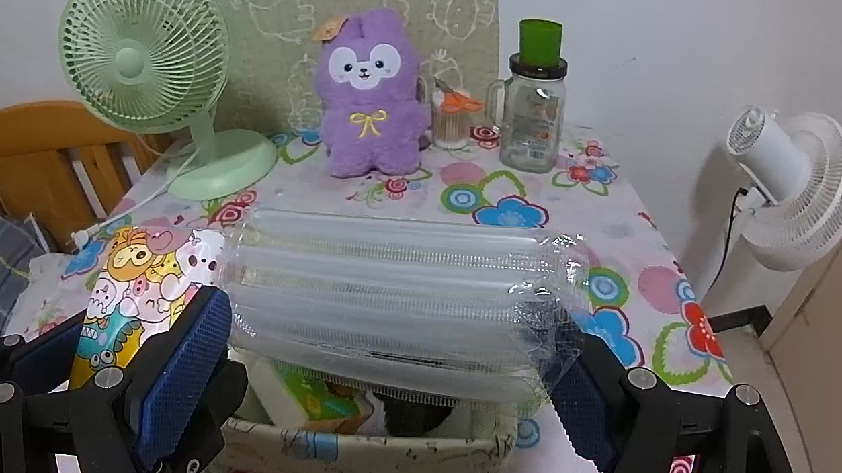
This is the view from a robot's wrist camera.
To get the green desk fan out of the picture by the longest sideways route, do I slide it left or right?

right

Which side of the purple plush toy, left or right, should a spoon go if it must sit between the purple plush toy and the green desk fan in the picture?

left

